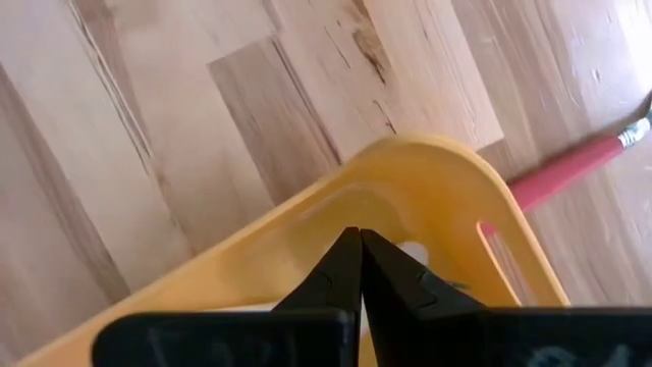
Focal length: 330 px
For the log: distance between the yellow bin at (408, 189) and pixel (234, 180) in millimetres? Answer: 90 mm
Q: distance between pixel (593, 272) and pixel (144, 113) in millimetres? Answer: 267 mm
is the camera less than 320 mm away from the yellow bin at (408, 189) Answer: Yes
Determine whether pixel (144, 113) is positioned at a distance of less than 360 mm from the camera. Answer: Yes
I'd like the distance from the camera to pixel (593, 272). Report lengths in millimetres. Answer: 193 mm
